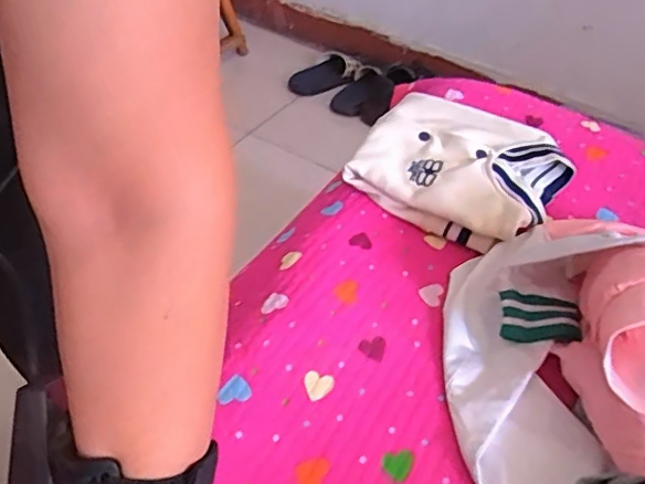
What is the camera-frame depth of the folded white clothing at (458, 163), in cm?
85.3
